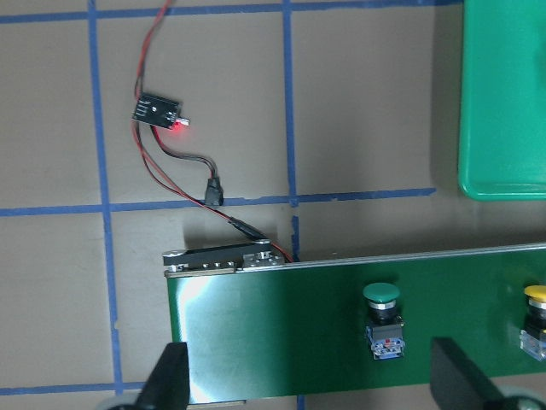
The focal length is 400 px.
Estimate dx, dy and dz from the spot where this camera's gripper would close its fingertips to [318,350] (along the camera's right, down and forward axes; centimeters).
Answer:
(3.7, 10.6, 28.9)

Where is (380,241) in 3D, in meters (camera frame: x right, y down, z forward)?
(0.139, 0.045, 0.520)

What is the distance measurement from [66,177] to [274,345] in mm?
330

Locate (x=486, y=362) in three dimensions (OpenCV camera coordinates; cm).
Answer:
(24.6, 18.1, 45.9)

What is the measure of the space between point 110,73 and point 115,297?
28.5cm

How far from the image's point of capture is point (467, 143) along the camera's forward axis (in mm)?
486

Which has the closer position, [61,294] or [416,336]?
[416,336]

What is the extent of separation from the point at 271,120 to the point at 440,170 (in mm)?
228

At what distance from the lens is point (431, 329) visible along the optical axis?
0.453 meters

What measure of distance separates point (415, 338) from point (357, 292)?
8.7 cm

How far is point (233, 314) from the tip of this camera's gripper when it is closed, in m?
0.295

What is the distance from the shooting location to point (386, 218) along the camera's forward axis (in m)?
0.517

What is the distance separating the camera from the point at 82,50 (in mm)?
487

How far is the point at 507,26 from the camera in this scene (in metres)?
0.499

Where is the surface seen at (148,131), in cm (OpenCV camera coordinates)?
(-15.9, -9.5, 49.8)

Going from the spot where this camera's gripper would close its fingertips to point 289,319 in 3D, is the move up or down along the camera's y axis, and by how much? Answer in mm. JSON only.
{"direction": "down", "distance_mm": 69}

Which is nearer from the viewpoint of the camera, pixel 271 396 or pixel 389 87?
pixel 271 396

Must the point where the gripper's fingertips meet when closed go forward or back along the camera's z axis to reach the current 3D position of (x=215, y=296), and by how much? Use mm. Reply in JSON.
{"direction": "forward", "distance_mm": 280}

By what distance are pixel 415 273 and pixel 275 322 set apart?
0.166m

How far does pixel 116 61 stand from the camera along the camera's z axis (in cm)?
49.0

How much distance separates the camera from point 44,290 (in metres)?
0.511

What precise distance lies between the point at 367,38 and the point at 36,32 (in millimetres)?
409

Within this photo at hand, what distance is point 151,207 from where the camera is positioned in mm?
506

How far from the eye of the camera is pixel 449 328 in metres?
0.453
